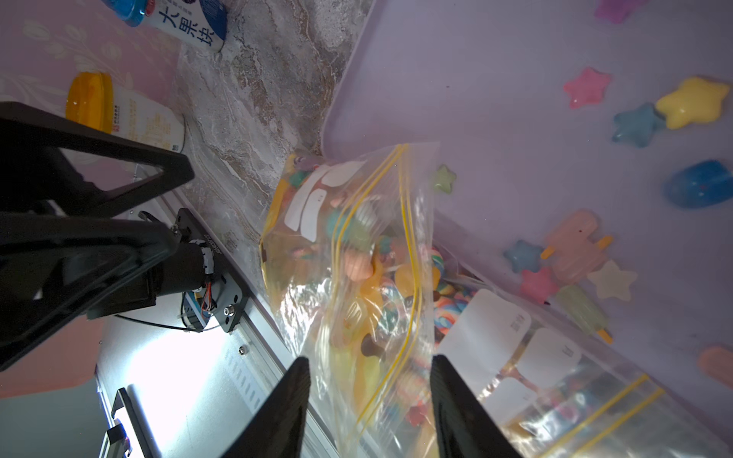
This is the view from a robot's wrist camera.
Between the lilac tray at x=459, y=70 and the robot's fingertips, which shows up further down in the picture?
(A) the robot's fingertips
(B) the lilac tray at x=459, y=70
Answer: (A)
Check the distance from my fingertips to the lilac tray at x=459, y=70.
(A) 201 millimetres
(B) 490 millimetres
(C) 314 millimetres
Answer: (A)
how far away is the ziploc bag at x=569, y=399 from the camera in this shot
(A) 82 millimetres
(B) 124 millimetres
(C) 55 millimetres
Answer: (B)
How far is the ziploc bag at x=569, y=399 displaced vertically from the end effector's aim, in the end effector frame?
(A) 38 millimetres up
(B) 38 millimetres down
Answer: (B)
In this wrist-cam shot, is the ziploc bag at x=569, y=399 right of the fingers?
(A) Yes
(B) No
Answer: (A)
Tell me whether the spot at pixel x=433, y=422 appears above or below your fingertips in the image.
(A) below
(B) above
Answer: (A)
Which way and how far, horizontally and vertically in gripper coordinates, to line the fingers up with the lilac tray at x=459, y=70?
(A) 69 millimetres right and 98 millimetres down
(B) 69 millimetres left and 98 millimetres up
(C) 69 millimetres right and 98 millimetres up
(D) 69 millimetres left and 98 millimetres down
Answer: (C)
